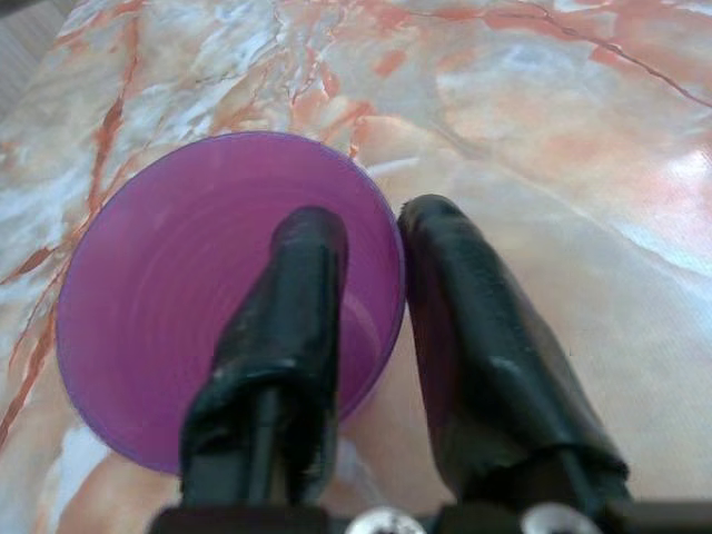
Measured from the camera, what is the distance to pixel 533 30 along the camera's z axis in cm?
24.3

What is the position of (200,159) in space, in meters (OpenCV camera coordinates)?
(-0.042, -0.028, 0.124)

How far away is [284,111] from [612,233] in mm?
191

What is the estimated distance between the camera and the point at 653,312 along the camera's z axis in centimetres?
14.4

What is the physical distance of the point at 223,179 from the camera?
5.04 inches

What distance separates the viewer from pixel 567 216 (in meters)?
0.173

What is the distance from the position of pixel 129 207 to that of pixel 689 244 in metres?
0.178

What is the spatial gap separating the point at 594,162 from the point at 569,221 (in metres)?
0.032

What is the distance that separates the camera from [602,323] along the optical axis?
14.7 centimetres

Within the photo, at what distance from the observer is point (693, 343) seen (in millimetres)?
135

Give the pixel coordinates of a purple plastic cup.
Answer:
[168, 302]

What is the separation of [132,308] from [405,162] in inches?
5.39

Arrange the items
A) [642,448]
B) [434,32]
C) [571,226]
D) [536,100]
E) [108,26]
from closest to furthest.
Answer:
[642,448] < [571,226] < [536,100] < [434,32] < [108,26]

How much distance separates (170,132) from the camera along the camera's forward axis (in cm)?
29.9

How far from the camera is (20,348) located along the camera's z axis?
0.737 ft

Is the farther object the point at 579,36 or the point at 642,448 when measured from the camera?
the point at 579,36

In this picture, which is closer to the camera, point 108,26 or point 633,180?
point 633,180

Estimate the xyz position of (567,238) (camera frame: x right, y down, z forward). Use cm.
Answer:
(7.9, -0.8, 16.8)
